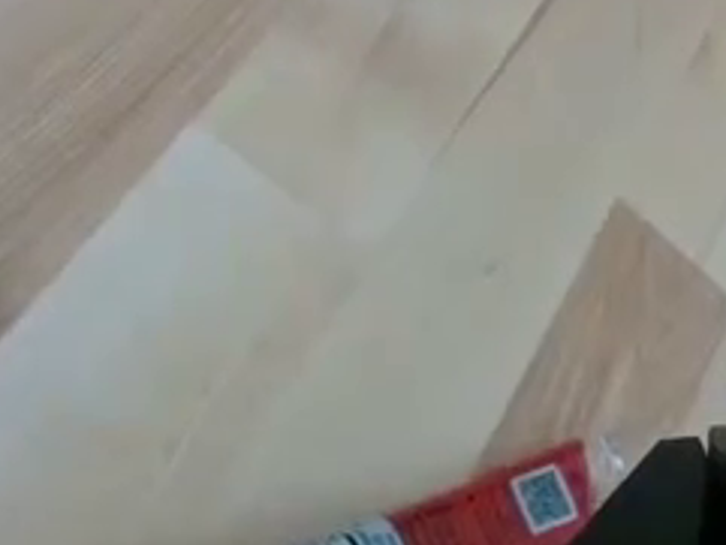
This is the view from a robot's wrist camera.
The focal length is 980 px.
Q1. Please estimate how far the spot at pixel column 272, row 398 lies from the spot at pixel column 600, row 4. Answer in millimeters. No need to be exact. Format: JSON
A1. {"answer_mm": 143}

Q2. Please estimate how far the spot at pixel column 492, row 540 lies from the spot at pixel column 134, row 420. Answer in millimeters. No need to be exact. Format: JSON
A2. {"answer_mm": 71}

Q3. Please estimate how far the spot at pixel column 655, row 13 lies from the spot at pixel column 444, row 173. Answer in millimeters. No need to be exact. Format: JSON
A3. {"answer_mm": 92}

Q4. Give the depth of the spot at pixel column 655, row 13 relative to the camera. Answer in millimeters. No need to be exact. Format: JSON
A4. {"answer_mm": 271}

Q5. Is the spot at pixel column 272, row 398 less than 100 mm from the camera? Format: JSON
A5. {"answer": false}

